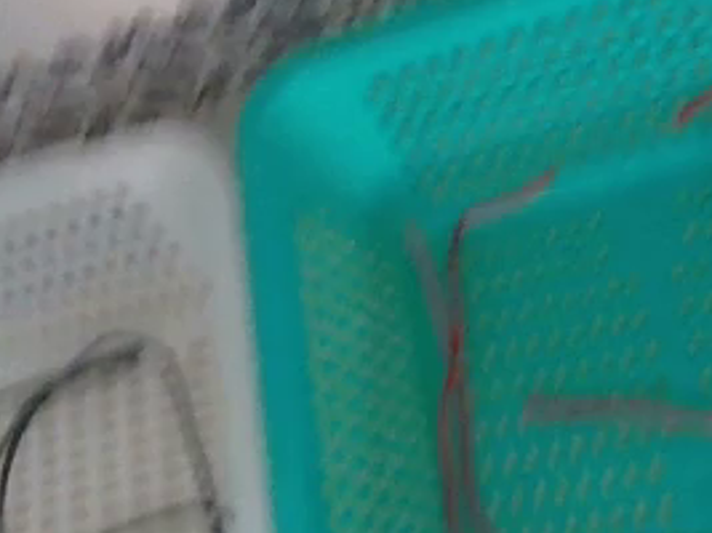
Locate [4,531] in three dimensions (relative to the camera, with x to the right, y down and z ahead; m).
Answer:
(-0.161, 0.121, 0.476)

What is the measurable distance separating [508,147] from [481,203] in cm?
2.9

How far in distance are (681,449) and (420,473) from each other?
0.099 m

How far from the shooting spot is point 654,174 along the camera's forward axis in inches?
17.02

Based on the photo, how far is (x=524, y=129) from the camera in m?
0.424

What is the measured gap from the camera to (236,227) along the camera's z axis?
0.376 meters

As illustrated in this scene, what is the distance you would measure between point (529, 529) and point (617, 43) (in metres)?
0.186

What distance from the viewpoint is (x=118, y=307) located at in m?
0.479

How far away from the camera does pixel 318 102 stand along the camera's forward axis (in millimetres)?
399

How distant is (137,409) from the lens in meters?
0.477

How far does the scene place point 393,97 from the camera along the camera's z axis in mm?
404

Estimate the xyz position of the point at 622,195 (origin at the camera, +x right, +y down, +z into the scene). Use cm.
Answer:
(11.1, -2.9, 43.6)

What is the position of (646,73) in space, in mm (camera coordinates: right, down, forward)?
(111, -74, 403)

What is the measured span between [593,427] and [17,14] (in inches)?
11.08

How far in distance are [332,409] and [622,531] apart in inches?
4.78

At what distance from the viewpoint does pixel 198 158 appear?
391 millimetres

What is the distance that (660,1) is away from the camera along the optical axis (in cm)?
37.5

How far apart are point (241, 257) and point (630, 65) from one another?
0.539 feet
